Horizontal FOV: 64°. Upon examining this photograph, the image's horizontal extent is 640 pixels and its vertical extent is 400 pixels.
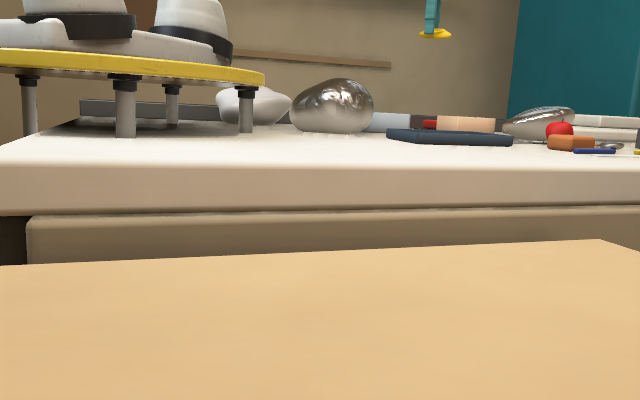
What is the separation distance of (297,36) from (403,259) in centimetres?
266.9

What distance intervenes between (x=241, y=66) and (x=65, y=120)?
971 millimetres

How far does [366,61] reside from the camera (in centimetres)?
309.7

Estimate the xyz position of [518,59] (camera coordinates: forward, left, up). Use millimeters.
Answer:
(2588, -1001, 709)

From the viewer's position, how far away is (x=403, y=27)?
10.374 ft

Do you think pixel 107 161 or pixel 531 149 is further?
pixel 531 149

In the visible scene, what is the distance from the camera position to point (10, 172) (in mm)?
493

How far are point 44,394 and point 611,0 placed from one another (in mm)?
2417

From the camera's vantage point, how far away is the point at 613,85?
81.32 inches

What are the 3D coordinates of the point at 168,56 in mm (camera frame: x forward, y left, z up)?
(873, 258, 244)

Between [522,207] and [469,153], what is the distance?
0.475ft

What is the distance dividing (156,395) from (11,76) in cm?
281.4

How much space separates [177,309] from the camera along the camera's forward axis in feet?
1.169

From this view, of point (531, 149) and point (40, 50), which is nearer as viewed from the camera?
point (40, 50)

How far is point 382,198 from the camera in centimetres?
62.5

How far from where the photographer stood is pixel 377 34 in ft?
10.228

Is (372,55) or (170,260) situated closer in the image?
(170,260)

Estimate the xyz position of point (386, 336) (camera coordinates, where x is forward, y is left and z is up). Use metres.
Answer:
(0.332, -0.043, -0.088)

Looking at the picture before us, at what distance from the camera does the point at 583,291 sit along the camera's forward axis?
0.437 metres

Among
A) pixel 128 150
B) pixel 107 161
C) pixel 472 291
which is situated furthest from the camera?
pixel 128 150

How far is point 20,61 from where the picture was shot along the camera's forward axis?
2.263ft

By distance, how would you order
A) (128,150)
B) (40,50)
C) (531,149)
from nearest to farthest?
(128,150) < (40,50) < (531,149)

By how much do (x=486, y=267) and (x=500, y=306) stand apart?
3.96 inches
